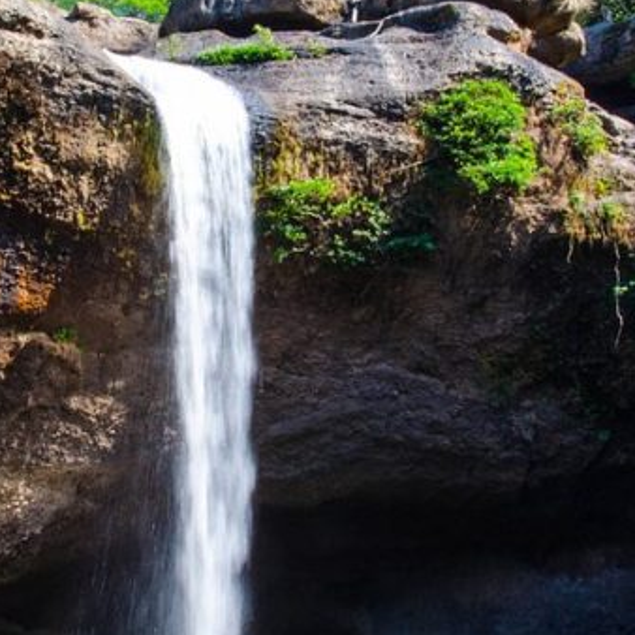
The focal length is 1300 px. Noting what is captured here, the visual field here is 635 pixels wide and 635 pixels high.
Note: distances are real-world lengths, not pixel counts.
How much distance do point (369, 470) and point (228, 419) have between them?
1807 millimetres

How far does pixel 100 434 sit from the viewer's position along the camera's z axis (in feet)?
39.7

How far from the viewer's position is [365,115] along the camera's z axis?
13059 mm

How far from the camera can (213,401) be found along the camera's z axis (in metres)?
12.5

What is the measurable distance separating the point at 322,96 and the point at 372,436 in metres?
3.48

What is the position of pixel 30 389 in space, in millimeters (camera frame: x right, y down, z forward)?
(-2584, 654, 11689)

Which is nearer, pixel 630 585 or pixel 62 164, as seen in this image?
pixel 62 164

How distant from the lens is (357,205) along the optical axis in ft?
42.2

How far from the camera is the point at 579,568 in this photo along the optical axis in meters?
14.9

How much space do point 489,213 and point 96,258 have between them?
4.01 meters

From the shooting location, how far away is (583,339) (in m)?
14.0

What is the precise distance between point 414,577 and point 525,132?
5.25 metres

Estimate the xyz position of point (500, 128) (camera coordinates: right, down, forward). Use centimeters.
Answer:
(182, -188, 1301)

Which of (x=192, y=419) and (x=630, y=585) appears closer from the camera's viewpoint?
(x=192, y=419)

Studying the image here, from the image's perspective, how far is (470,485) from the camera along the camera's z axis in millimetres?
14037

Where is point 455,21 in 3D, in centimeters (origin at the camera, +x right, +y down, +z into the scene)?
(155, -330, 1445)

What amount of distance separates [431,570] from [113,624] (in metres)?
3.96

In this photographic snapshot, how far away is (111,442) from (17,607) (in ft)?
7.98

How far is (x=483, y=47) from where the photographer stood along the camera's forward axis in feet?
44.1

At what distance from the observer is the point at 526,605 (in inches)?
581
